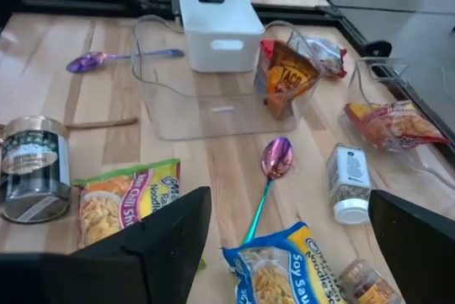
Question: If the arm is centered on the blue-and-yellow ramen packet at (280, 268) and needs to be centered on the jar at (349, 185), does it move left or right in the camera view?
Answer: Right.

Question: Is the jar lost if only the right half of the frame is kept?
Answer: No.

